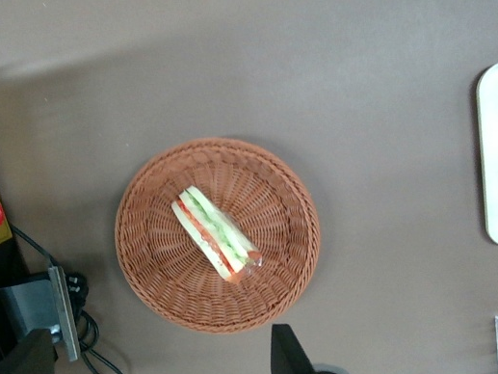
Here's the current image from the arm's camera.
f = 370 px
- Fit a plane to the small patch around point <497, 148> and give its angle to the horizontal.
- about 1°
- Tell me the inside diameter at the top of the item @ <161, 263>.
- about 27.3 centimetres
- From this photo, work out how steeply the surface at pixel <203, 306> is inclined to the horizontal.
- about 50°
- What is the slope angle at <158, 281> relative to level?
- about 52°
